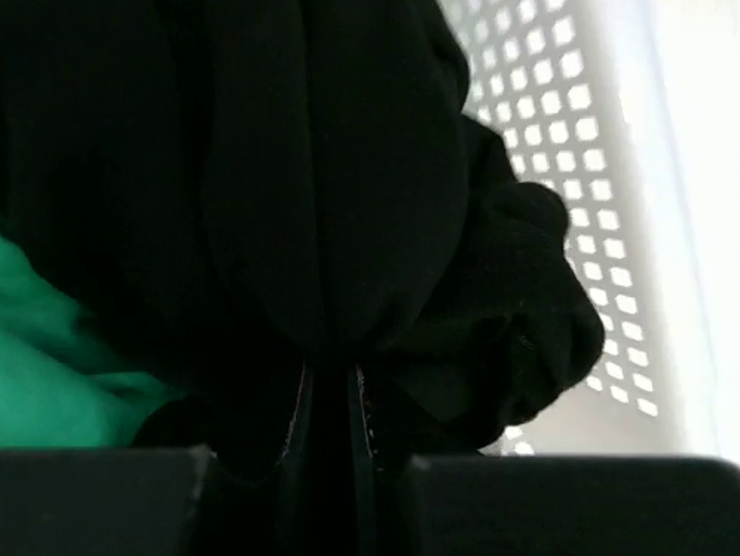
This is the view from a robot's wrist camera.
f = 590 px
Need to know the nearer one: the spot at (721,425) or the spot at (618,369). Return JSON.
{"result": "spot at (618,369)"}
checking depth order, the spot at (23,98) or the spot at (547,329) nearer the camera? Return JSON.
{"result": "spot at (23,98)"}
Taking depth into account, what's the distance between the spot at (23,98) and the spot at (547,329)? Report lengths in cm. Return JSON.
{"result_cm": 11.3}
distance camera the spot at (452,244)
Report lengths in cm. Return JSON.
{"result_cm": 11.6}
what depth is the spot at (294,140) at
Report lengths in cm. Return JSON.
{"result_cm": 10.6}
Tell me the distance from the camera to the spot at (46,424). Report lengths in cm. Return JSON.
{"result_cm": 10.8}
